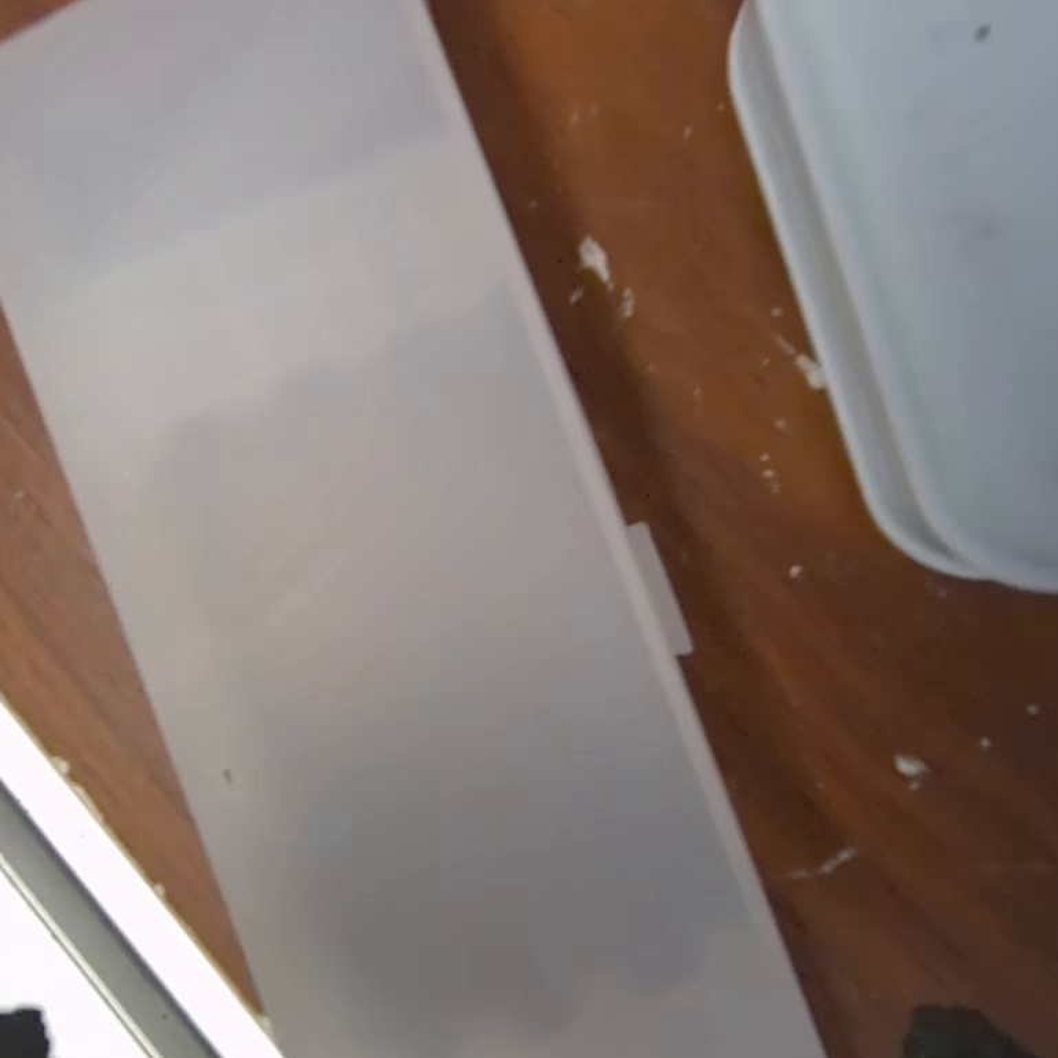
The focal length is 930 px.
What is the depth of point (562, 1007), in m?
0.134
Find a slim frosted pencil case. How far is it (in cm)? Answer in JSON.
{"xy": [361, 512], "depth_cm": 13.9}
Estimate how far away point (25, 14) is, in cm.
16.0
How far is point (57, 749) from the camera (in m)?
0.158
